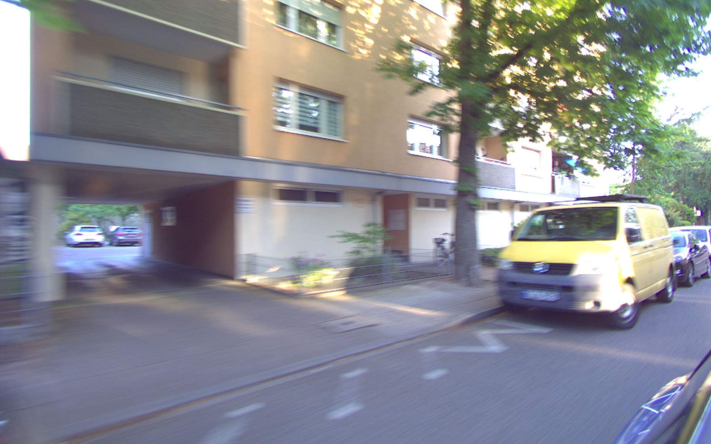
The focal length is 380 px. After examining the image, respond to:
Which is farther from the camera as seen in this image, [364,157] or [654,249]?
[364,157]

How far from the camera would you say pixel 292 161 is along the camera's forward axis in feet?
31.7

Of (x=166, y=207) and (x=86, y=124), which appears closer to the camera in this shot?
(x=86, y=124)

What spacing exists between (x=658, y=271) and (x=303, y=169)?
7.71 meters

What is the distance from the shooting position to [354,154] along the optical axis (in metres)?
11.9

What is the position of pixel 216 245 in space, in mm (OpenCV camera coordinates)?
(-3994, 639, 10803)

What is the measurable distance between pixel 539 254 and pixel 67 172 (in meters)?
9.77

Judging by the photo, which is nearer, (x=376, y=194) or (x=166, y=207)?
(x=376, y=194)

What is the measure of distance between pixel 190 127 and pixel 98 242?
74.5ft

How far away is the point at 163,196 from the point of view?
1470 cm

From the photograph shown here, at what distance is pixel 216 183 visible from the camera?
35.2 feet

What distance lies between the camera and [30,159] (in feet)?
22.7

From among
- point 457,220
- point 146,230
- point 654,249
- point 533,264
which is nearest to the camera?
point 533,264

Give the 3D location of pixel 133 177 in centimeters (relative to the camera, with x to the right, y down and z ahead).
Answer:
(-548, -107, 925)

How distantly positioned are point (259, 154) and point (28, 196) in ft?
15.6

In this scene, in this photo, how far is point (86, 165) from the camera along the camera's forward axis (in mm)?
7551

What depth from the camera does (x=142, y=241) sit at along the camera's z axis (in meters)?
18.3

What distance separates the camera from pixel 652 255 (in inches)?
255

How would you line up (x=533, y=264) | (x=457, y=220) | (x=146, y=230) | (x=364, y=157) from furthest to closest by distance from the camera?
(x=146, y=230) → (x=364, y=157) → (x=457, y=220) → (x=533, y=264)

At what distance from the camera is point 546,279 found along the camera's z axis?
18.9 ft

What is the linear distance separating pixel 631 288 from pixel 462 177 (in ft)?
14.9

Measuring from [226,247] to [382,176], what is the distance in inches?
199

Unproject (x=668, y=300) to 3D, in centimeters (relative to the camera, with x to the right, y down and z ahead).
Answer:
(618, 148, 758)
